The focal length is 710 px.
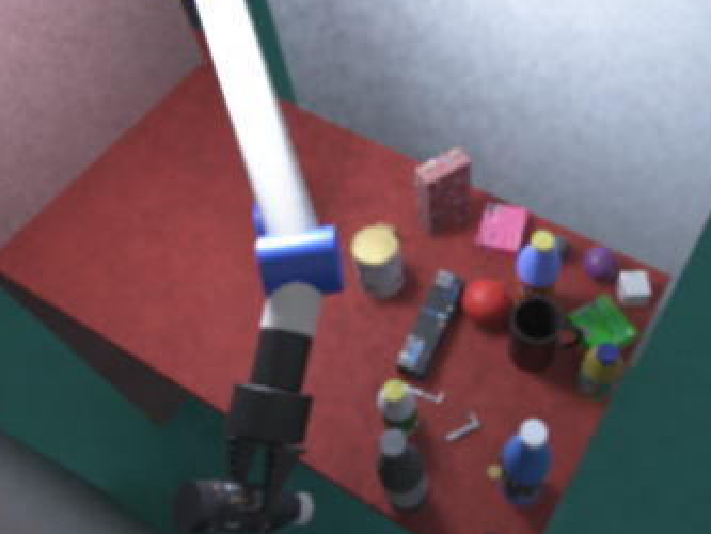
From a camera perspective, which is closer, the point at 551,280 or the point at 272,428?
the point at 272,428

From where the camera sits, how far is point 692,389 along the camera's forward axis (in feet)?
6.20

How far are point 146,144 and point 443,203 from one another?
620 mm

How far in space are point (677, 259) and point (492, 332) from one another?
0.60 m

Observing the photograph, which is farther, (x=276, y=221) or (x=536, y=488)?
(x=536, y=488)

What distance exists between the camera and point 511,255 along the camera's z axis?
1.19m

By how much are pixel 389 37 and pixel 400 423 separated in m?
0.85

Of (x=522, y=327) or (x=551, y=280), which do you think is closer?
(x=551, y=280)

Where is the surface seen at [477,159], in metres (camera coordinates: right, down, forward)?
(0.284, -0.251, 1.639)

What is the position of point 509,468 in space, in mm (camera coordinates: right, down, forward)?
(193, 254, 879)

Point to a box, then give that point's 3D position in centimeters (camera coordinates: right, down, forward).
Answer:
(603, 323), at (38.8, 8.9, 108.0)

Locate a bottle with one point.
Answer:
(598, 372)

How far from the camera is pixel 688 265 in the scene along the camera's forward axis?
2.09 metres

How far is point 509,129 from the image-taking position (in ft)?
4.88

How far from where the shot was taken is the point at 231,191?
135.6cm

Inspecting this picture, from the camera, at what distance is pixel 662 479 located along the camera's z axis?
1.78 m

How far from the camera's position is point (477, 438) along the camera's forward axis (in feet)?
3.43

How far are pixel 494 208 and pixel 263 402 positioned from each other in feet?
2.20

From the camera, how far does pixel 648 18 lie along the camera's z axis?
1078 mm
